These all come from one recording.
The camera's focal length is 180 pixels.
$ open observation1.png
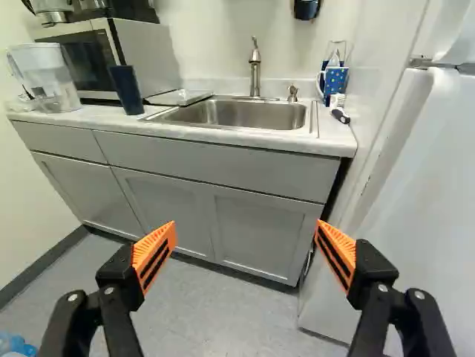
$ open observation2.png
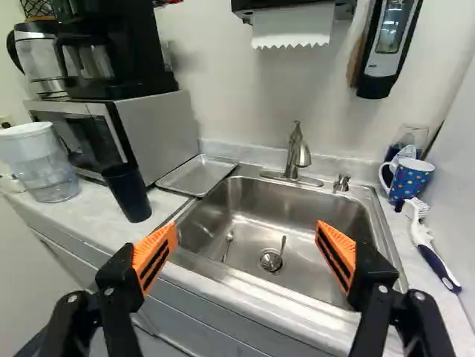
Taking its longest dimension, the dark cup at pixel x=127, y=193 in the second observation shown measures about seven inches.
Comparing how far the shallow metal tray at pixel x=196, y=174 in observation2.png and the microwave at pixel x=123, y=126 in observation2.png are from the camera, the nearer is the microwave.
